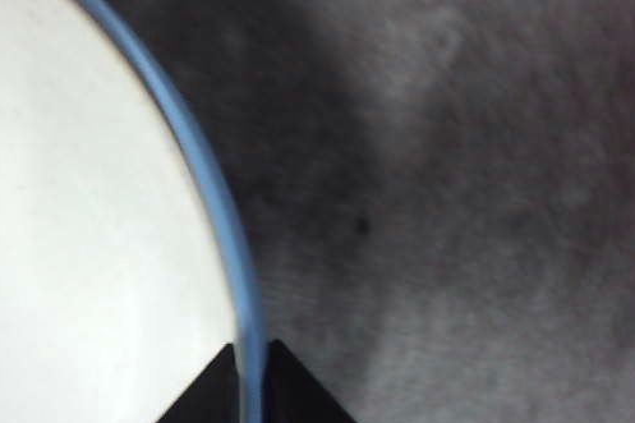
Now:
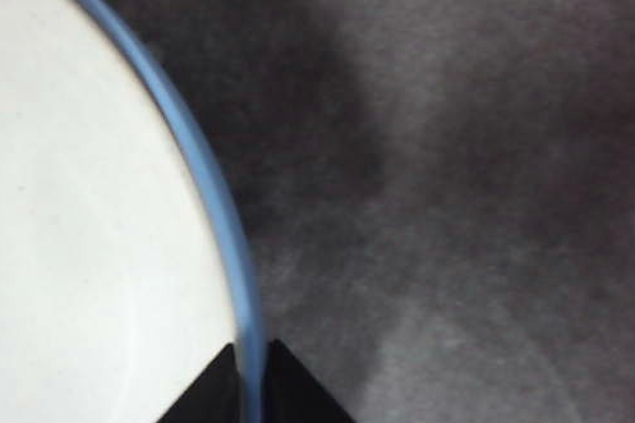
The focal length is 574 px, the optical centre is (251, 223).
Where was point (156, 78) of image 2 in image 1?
moved
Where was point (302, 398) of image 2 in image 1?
on the gripper
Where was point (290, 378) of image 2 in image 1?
on the gripper
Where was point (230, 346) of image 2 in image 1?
on the gripper
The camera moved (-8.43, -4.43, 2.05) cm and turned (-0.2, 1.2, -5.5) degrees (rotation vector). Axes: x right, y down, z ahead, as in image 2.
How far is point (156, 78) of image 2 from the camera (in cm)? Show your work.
In image 1: it moved, so can't triangulate
Depth ≈ 10.9 cm
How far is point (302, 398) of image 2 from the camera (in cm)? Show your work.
In image 1: it moves with the camera, so can't triangulate
Depth ≈ 9.4 cm
